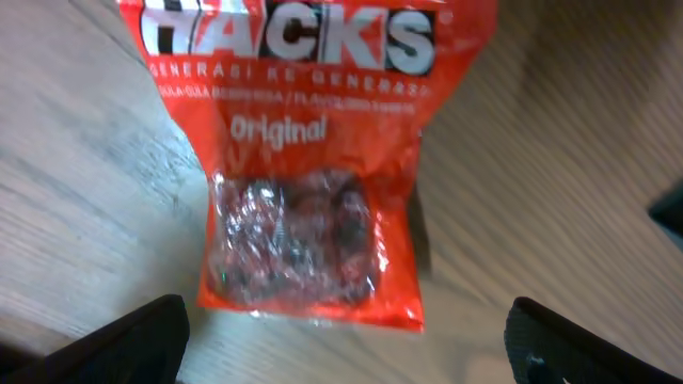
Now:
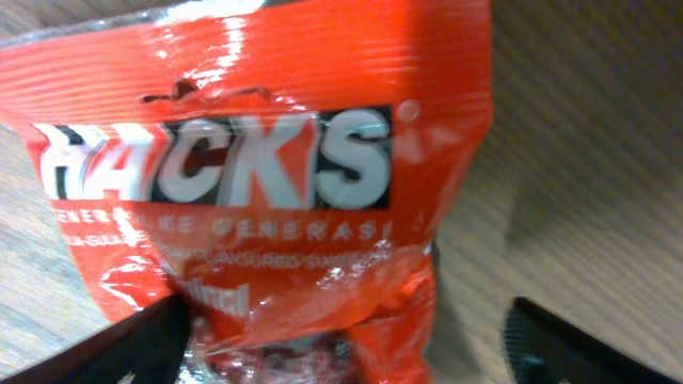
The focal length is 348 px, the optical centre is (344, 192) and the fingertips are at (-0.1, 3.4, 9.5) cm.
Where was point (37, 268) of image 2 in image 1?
[86, 146]
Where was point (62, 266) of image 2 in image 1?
[108, 145]
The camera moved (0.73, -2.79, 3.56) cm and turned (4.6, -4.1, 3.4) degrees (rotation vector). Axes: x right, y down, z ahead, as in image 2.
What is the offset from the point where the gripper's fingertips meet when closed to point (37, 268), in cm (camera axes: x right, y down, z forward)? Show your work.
Same point in image 1: (86, 146)
Lens distortion: small
With the camera's turn undone = (86, 146) rotated by (-4.6, 4.1, -3.4) degrees = (123, 190)
Parallax in x = 123 - 37 = 86 px
Pixels from centre = 123 - 344 = -221 px
Depth = (focal length × move right - pixels from centre × move ahead) / parallax = (348 × 0.73 - (-221) × 3.56) / 86 = (254.04 - (-786.76)) / 86 = 1040.8 / 86 = 12.1 cm
Right of the camera = (x - centre x) × depth / focal length = (37 - 344) × 12.1 / 348 = -10.7 cm
Down from the camera = (y - centre y) × depth / focal length = (268 - 192) × 12.1 / 348 = 2.6 cm
From the fingertips = (right, down, depth) - fingertips = (-10.7, 2.6, 12.1) - (-0.1, 3.4, 9.5) = (-10.6, -0.8, 2.6) cm
Between the fingers? no
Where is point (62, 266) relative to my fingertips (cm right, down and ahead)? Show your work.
Same point in image 1: (108, 145)
Lens distortion: small
With the camera's turn undone = (108, 145) rotated by (-4.6, 4.1, -3.4) degrees = (143, 187)
Parallax in x = 143 - 62 = 81 px
Pixels from centre = 143 - 344 = -201 px
Depth = (focal length × move right - pixels from centre × move ahead) / parallax = (348 × 0.73 - (-201) × 3.56) / 81 = (254.04 - (-715.56)) / 81 = 969.6 / 81 = 12.0 cm
Right of the camera ≈ -9.9 cm
Down from the camera ≈ 2.6 cm
From the fingertips = (right, down, depth) - fingertips = (-9.9, 2.6, 12.0) - (-0.1, 3.4, 9.5) = (-9.8, -0.8, 2.5) cm
Between the fingers? no
